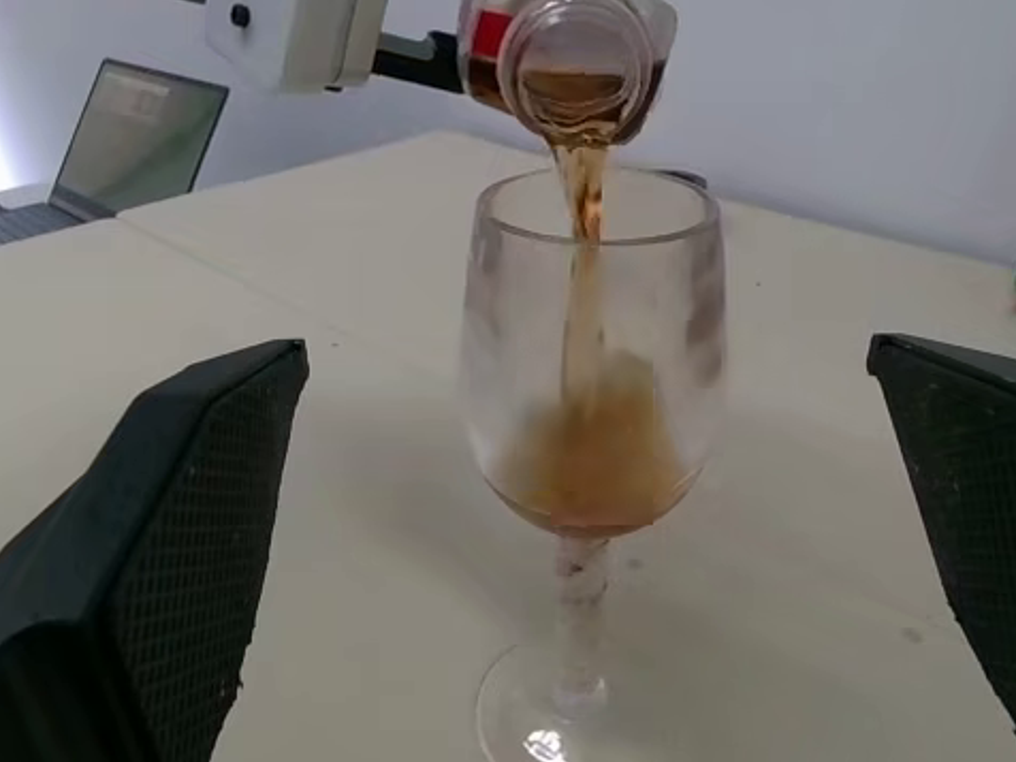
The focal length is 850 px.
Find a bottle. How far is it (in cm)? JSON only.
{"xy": [566, 45], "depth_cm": 19.6}
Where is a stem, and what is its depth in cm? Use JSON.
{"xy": [581, 564], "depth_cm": 24.0}
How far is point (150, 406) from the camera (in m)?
0.08
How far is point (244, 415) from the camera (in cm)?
8.2
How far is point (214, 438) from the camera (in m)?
0.07
